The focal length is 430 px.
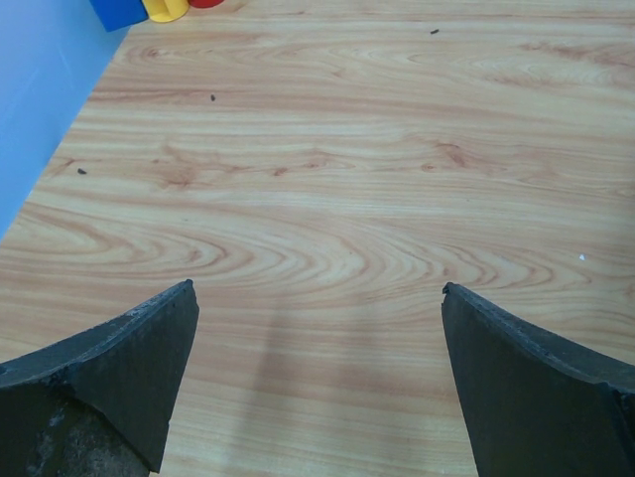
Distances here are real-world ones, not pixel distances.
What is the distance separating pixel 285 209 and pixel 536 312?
0.507ft

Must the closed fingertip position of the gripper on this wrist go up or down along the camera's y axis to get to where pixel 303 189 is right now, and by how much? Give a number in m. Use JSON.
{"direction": "up", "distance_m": 0.051}

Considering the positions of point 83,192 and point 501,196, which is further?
point 83,192

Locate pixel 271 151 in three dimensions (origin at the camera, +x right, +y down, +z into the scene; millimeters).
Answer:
(-32, -60, 298)

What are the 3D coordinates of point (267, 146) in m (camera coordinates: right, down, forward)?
(-0.035, -0.064, 0.300)

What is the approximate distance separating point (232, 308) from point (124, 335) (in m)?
0.148

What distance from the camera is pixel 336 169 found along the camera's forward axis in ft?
0.928

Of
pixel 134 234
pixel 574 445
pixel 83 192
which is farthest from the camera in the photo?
pixel 83 192

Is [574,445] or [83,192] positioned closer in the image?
[574,445]

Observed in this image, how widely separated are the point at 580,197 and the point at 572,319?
0.079 metres

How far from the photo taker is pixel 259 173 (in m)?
0.289

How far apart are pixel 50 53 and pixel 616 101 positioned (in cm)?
42.7

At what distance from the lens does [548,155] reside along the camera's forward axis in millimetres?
268

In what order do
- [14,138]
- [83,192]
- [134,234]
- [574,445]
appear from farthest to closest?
1. [14,138]
2. [83,192]
3. [134,234]
4. [574,445]

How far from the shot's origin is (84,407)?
78 millimetres

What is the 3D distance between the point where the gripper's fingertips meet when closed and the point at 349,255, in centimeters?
10.2

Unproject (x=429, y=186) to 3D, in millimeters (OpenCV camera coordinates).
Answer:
(70, -33, 267)

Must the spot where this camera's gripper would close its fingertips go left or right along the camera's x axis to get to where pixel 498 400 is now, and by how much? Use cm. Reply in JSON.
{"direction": "right", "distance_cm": 4.3}

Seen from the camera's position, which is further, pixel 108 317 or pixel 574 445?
pixel 108 317

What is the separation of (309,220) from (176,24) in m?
0.252

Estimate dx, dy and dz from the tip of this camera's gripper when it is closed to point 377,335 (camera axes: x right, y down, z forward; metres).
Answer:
(0.031, 0.032, 0.075)

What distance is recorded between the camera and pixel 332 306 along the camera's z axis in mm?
235

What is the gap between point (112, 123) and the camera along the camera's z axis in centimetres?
33.3

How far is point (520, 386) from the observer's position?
0.092 metres

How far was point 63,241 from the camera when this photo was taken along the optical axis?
281mm

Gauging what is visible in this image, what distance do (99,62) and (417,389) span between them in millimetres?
382

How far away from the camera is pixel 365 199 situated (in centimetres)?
26.8
